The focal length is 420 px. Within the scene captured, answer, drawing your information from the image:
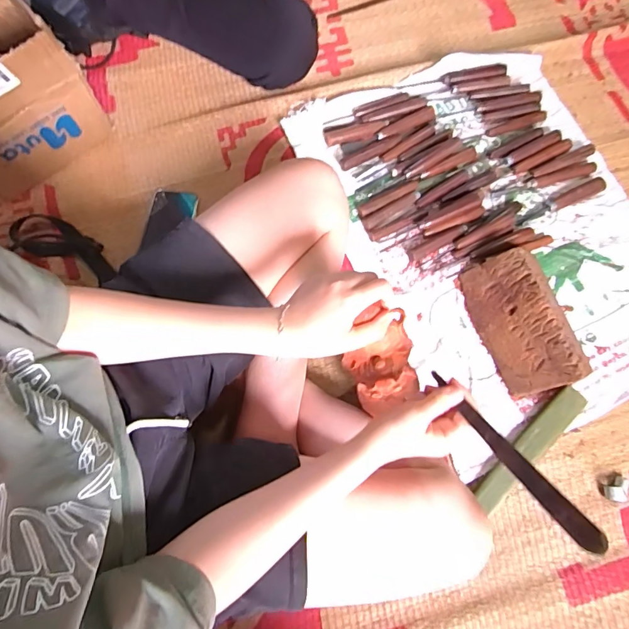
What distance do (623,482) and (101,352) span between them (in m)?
0.691

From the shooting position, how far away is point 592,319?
25.97 inches

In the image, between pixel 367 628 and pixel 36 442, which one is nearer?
pixel 36 442

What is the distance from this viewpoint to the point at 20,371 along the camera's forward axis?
348 millimetres

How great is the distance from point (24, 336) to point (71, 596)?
188mm

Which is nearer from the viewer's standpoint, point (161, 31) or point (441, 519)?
point (441, 519)

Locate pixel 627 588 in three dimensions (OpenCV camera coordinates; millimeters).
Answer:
(414, 362, 559)

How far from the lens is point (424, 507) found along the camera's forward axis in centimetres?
47.4

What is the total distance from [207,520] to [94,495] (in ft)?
0.408

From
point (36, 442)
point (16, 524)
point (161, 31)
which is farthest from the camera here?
point (161, 31)

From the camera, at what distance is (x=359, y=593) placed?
1.543 feet

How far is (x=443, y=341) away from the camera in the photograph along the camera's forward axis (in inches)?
25.98

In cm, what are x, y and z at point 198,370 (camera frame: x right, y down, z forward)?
(-13.6, 6.5, 49.7)

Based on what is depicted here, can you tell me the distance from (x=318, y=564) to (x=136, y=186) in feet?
2.153

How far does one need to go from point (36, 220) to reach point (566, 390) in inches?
34.74

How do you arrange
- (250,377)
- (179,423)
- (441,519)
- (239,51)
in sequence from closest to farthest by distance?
(179,423) < (441,519) < (250,377) < (239,51)

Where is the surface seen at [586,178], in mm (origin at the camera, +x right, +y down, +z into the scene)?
(462, -230, 719)

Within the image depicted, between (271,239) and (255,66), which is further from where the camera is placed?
(255,66)

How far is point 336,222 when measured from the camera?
0.561 m

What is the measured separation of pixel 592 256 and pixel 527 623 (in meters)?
0.544

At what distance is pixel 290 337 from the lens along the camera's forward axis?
1.328 feet

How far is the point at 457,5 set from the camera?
838 mm

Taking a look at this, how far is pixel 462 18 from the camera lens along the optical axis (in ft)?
2.705
